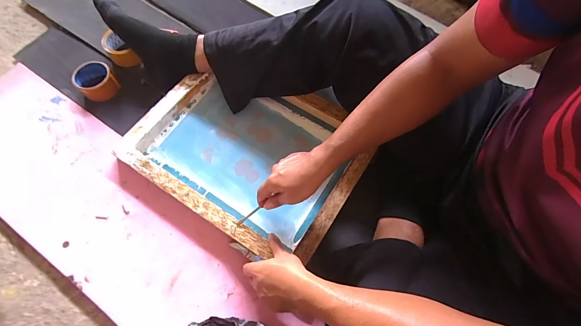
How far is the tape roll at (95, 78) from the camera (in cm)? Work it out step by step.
Opposite edges: (80, 65), (113, 97)
Physical size ≈ 11.2 cm
Size in the image = √((113 - 80)² + (97 - 65)²) = 46 px
Focal length ≈ 290 px
Depth = focal length · physical size / size in the image = 290 · 11.2 / 46 = 70.6 cm
